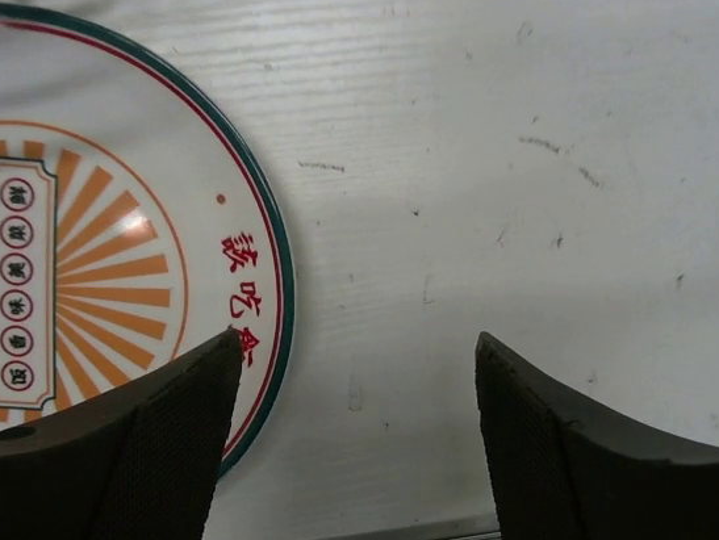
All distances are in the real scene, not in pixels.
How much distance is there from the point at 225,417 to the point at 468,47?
0.468ft

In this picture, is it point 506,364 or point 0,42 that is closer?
point 506,364

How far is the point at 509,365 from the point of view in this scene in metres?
0.11

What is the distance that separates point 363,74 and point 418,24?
0.03m

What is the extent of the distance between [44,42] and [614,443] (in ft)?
0.67

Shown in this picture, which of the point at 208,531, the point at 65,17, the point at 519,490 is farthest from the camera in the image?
the point at 208,531

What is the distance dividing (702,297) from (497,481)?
0.436 feet

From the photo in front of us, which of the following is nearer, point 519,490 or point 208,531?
point 519,490

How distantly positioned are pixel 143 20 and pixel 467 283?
0.14m

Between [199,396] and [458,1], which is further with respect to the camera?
[458,1]

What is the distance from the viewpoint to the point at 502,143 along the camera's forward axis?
0.18m

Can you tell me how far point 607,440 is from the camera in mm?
72

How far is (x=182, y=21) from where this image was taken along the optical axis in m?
0.18

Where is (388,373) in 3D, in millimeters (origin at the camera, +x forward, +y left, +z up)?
(192, -11, -39)

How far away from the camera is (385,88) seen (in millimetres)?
180

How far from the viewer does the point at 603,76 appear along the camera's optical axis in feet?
0.59

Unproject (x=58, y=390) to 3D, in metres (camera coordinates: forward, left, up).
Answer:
(0.188, 0.109, -0.044)

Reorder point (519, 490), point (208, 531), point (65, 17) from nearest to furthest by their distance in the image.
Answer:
point (519, 490) < point (65, 17) < point (208, 531)

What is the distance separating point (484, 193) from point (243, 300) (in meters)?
0.10

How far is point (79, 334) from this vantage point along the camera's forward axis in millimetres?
187

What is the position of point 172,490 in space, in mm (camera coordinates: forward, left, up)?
(99, 36, -43)

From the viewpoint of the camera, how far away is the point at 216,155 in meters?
0.18

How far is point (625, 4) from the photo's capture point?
17.7 centimetres
